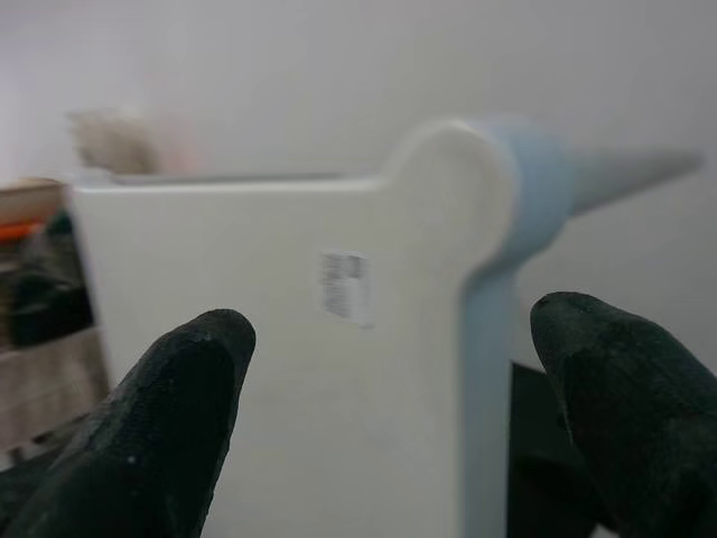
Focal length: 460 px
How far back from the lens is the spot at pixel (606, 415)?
Close to 71 millimetres.
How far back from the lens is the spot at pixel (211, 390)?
Close to 76 millimetres.
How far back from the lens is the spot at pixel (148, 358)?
Close to 74 millimetres.
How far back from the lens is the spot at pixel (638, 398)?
Close to 67 millimetres.
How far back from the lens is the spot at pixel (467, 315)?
Close to 168 millimetres.
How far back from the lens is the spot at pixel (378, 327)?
Close to 194 millimetres.
